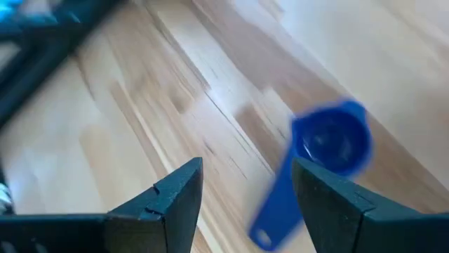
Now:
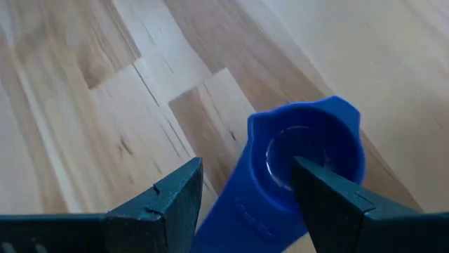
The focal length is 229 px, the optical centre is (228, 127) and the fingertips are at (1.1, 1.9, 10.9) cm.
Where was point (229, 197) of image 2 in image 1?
[284, 180]
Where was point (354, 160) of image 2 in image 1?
[365, 143]
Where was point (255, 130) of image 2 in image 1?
[296, 130]
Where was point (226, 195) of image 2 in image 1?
[282, 178]
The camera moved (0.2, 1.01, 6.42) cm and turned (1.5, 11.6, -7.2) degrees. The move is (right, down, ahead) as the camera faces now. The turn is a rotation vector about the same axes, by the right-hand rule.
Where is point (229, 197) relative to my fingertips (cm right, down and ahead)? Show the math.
In image 1: (284, 180)
Lens distortion: small
Without the rotation = (284, 180) rotated by (-1.5, -11.6, 7.2) degrees = (230, 189)
Disparity in y = 189 − 197 = -8 px, too small to triangulate
Depth by eye ≈ 11.0 cm
Right of the camera = (x − centre x) × depth / focal length = (229 − 228) × 11.0 / 229 = 0.0 cm
Down from the camera = (y − centre y) × depth / focal length = (197 − 127) × 11.0 / 229 = 3.4 cm
From the fingertips = (right, down, depth) − fingertips = (0.0, 3.4, 11.0) − (1.1, 1.9, 10.9) = (-1.1, 1.5, 0.1) cm
If I closed now, would that point be between the fingertips? maybe
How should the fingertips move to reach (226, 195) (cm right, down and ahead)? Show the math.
In image 1: (282, 178)
Lens distortion: small
Without the rotation = (282, 178) rotated by (-1.5, -11.6, 7.2) degrees = (228, 186)
Disparity in y = 186 − 195 = -9 px, too small to triangulate
Depth by eye ≈ 11.0 cm
Right of the camera = (x − centre x) × depth / focal length = (226 − 228) × 11.0 / 229 = -0.1 cm
Down from the camera = (y − centre y) × depth / focal length = (195 − 127) × 11.0 / 229 = 3.3 cm
From the fingertips = (right, down, depth) − fingertips = (-0.1, 3.3, 11.0) − (1.1, 1.9, 10.9) = (-1.2, 1.4, 0.1) cm
If I closed now, would that point be between the fingertips? maybe
